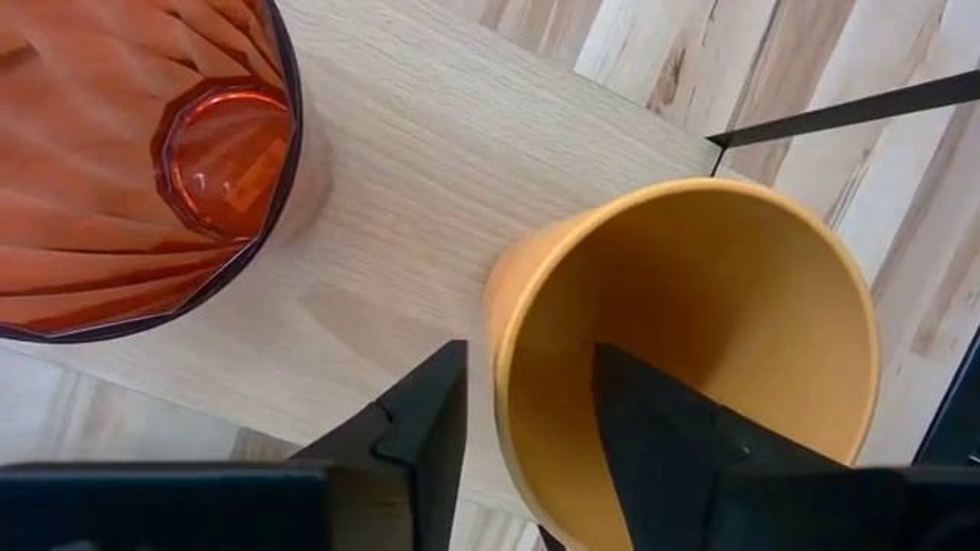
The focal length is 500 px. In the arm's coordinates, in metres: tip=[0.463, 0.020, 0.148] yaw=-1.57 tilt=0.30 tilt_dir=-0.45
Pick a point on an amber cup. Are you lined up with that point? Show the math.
Amber cup: pixel (150, 98)
Where the gripper would land: (481, 299)
Gap right in the image ~ -0.123 m
Gap up in the image ~ 0.079 m
Image right, in the arm's axes = (cos(yaw), sin(yaw)) = (cos(-1.57), sin(-1.57)) = (0.001, -1.000)
Image up, in the arm's axes = (-sin(yaw), cos(yaw)) = (1.000, 0.001)
Move = gap right * image right + gap up * image up = -0.123 * (0.001, -1.000) + 0.079 * (1.000, 0.001) = (0.079, 0.123) m
Goal = tip + move = (0.463, 0.020) + (0.079, 0.123) = (0.542, 0.143) m
Length of the move = sqrt(0.079**2 + 0.123**2) = 0.146 m
Lined up (within 0.02 m)? 0.146 >= 0.02, so no
